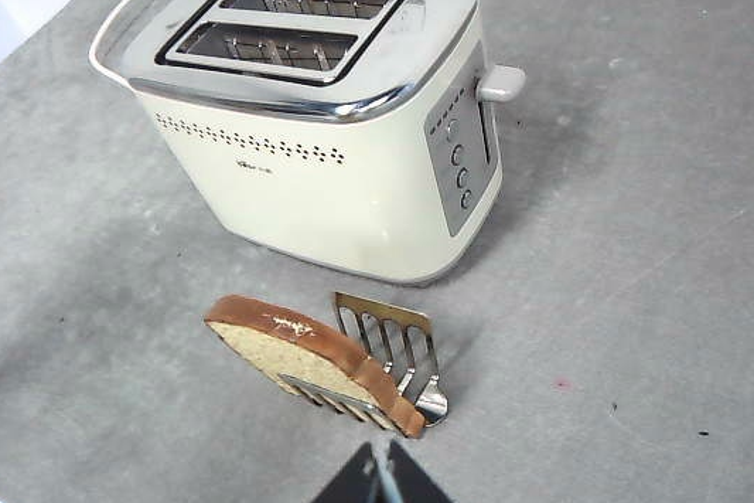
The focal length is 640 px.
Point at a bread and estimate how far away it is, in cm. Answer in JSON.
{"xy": [276, 337], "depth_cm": 33.4}
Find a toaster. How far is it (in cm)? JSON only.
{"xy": [327, 121], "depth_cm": 37.0}
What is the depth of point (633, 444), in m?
0.397
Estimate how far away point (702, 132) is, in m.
0.519
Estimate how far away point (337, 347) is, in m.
0.334
